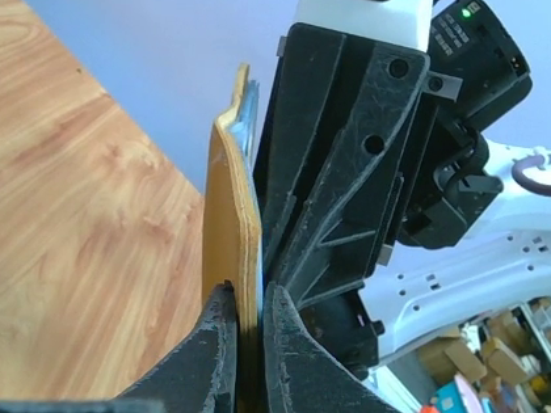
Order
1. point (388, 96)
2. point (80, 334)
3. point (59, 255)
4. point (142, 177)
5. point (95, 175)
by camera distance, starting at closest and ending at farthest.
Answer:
point (388, 96) → point (80, 334) → point (59, 255) → point (95, 175) → point (142, 177)

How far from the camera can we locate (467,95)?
0.303 m

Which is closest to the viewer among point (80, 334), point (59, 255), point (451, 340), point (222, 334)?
point (222, 334)

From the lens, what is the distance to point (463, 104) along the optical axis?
0.308 meters

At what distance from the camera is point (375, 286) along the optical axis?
519mm

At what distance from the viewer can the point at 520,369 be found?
173.14 inches

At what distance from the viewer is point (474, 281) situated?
1.678 feet

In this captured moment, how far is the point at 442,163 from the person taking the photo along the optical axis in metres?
0.340

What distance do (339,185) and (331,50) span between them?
0.056 m

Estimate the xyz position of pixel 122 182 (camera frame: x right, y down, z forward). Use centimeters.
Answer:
(-16.6, -2.5, 60.9)

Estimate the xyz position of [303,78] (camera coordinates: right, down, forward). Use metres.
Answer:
(0.011, -0.050, 0.226)

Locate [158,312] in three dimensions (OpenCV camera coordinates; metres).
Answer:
(-0.110, 0.100, 0.524)

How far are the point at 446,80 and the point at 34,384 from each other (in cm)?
31.1

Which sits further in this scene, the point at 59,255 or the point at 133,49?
the point at 133,49

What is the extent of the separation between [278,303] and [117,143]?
0.571 meters

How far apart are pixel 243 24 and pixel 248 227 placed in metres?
0.632

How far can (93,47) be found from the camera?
0.728m

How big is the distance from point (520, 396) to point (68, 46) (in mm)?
4526

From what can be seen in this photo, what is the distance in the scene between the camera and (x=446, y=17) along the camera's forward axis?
30.3 cm

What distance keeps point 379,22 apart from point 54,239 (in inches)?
13.41

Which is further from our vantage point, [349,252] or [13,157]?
[13,157]

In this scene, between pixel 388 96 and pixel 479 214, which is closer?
pixel 388 96

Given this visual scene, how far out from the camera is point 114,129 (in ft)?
2.196
